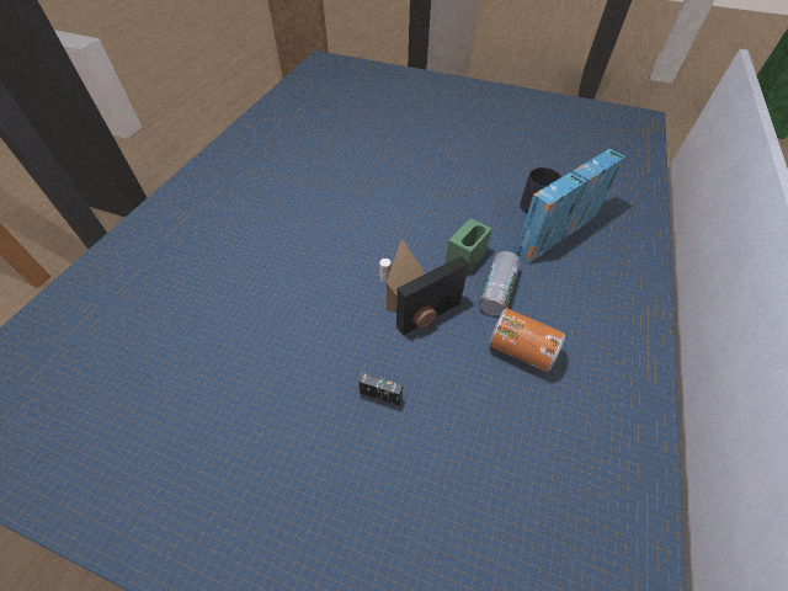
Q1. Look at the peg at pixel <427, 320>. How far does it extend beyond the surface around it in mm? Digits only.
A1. 15

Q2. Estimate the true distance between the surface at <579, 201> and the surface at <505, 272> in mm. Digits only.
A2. 222

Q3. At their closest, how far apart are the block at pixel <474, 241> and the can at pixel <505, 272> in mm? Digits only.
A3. 29

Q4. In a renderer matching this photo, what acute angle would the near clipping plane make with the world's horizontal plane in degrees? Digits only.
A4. 38

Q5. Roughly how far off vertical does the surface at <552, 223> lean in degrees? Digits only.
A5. 0

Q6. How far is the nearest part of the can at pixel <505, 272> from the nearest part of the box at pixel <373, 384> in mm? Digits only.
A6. 229

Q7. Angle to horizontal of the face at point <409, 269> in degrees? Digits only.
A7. 59

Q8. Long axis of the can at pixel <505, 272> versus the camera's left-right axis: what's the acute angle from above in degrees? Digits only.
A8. 68

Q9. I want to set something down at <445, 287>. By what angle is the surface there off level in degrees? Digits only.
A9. 90

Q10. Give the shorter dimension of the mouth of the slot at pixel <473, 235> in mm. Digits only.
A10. 26

